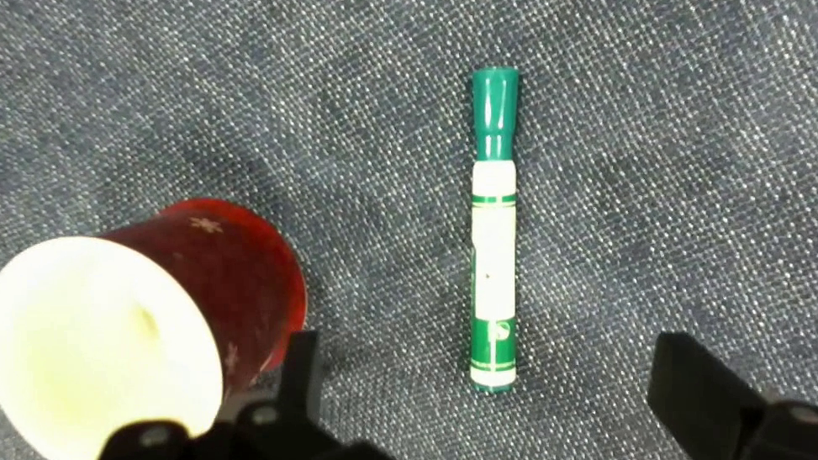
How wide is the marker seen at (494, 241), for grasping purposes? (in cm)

1.8 centimeters or so.

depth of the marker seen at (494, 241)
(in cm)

I'd say 24.8 centimeters.

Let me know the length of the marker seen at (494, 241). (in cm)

I make the marker seen at (494, 241) about 13.3 centimeters.

